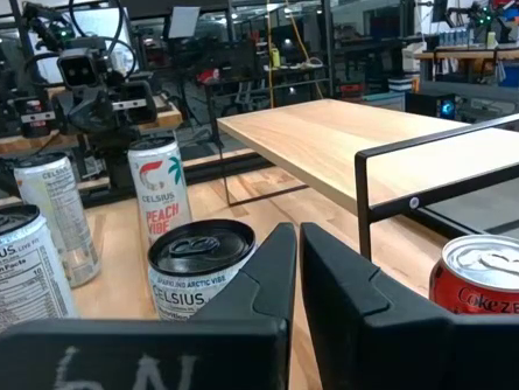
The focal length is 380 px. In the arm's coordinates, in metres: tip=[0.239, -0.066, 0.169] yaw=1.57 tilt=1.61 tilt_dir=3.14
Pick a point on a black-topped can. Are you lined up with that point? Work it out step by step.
Black-topped can: at (4, 251)
Spot straight below the gripper: (314, 367)
Gap right in the image ≈ -0.183 m
Gap up in the image ≈ 0.112 m
Image right, in the arm's axes = (cos(yaw), sin(yaw)) = (cos(1.57), sin(1.57)) = (0.001, 1.000)
Image up, in the arm's axes = (-sin(yaw), cos(yaw)) = (-1.000, 0.001)
Move = gap right × image right + gap up × image up = -0.183 × (0.001, 1.000) + 0.112 × (-1.000, 0.001) = (-0.112, -0.183) m
New position = tip + move = (0.239, -0.066) + (-0.112, -0.183) = (0.127, -0.249) m
Length of the move = √((-0.112)² + (-0.183)²) = 0.215 m
Lined up (within 0.02 m)? 0.215 ≥ 0.02, so no
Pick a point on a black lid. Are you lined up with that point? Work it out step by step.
Black lid: at (6, 220)
Spot straight below the gripper: (314, 367)
Gap right in the image ≈ -0.192 m
Gap up in the image ≈ 0.134 m
Image right, in the arm's axes = (cos(yaw), sin(yaw)) = (cos(1.57), sin(1.57)) = (0.001, 1.000)
Image up, in the arm's axes = (-sin(yaw), cos(yaw)) = (-1.000, 0.001)
Move = gap right × image right + gap up × image up = -0.192 × (0.001, 1.000) + 0.134 × (-1.000, 0.001) = (-0.134, -0.192) m
New position = tip + move = (0.239, -0.066) + (-0.134, -0.192) = (0.105, -0.258) m
Length of the move = √((-0.134)² + (-0.192)²) = 0.234 m
Lined up (within 0.02 m)? 0.234 ≥ 0.02, so no
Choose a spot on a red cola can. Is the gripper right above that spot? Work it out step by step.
Red cola can: at (493, 274)
Spot straight below the gripper: (314, 367)
Gap right in the image ≈ 0.102 m
Gap up in the image ≈ 0.074 m
Image right, in the arm's axes = (cos(yaw), sin(yaw)) = (cos(1.57), sin(1.57)) = (0.001, 1.000)
Image up, in the arm's axes = (-sin(yaw), cos(yaw)) = (-1.000, 0.001)
Move = gap right × image right + gap up × image up = 0.102 × (0.001, 1.000) + 0.074 × (-1.000, 0.001) = (-0.074, 0.102) m
New position = tip + move = (0.239, -0.066) + (-0.074, 0.102) = (0.165, 0.036) m
Length of the move = √((-0.074)² + 0.102²) = 0.126 m
Lined up (within 0.02 m)? 0.126 ≥ 0.02, so no
